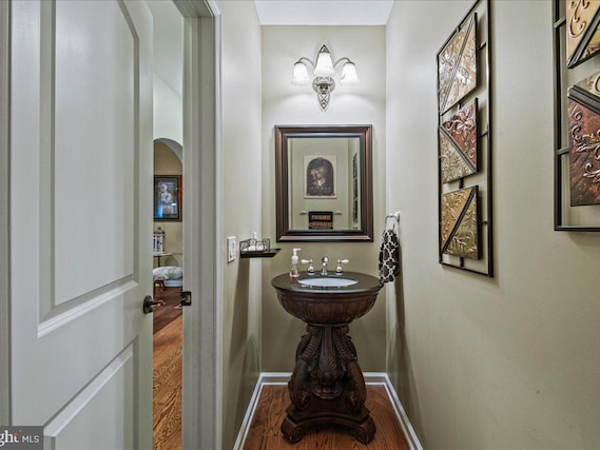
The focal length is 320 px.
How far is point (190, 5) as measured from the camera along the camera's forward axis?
1237mm

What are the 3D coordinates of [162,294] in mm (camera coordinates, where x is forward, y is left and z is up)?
(4758, 2028, -1031)

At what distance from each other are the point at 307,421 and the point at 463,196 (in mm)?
1516

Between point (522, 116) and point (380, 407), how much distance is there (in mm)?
1978

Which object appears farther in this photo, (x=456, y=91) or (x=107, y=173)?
(x=456, y=91)

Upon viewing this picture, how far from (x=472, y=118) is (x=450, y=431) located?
122 cm

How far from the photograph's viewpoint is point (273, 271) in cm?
244

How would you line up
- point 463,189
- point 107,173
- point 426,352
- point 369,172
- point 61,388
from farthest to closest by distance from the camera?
point 369,172 → point 426,352 → point 463,189 → point 107,173 → point 61,388

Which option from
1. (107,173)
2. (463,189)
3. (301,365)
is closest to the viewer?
(107,173)

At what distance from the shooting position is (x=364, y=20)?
2365 millimetres

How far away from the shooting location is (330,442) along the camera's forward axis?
1792mm

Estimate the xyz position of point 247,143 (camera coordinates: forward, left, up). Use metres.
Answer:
(1.98, 0.33, 0.50)

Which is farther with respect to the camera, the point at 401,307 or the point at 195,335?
the point at 401,307

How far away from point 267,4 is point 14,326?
7.95 feet

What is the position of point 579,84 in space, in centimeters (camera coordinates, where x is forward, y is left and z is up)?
(66, -60, 30)

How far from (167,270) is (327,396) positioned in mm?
3747

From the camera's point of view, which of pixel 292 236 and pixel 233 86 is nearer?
pixel 233 86

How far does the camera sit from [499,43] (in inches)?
37.8

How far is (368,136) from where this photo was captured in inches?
94.8

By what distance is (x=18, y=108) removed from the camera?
0.50 metres

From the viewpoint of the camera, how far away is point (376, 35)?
2428mm

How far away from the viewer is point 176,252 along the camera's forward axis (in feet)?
18.7

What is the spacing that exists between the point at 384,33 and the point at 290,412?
275 centimetres
